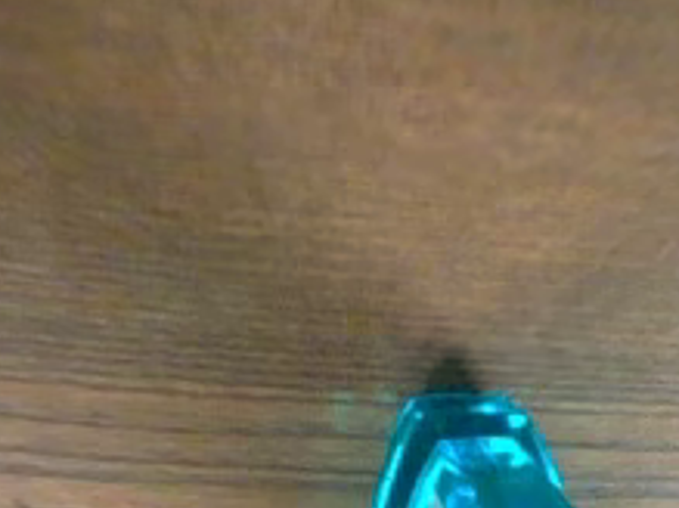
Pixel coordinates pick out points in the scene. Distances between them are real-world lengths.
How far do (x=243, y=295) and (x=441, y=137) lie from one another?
2.19 inches

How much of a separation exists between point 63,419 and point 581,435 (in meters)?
0.114

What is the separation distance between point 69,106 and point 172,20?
29mm

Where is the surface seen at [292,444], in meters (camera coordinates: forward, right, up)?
(0.223, -0.010, -0.042)

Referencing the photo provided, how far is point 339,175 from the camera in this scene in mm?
222

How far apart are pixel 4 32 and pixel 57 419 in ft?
0.277

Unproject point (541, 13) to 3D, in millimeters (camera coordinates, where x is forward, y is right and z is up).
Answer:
(222, 45, 53)

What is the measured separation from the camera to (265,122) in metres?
0.222

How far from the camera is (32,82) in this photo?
22.1 cm

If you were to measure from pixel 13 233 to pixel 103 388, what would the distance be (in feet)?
0.127

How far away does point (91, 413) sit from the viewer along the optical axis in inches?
8.75

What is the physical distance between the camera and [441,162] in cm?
22.2

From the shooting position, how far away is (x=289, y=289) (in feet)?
0.729

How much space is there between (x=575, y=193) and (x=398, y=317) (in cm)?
4.8

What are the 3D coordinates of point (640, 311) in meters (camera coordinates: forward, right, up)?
(0.223, 0.068, -0.013)

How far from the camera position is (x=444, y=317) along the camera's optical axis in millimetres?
223

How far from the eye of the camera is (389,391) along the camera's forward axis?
0.223 m

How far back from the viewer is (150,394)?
222 millimetres
